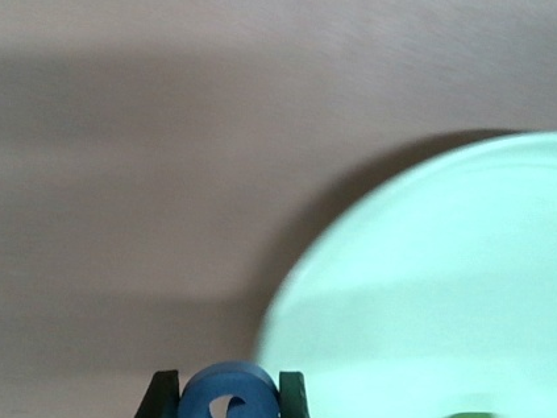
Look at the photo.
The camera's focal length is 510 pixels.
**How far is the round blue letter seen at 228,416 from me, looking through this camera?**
roughly 14.4 centimeters

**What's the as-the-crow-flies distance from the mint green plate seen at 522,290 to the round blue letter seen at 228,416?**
roughly 13.1 centimeters

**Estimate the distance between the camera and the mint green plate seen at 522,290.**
roughly 20.7 centimeters

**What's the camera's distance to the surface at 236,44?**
roughly 17.4 centimeters

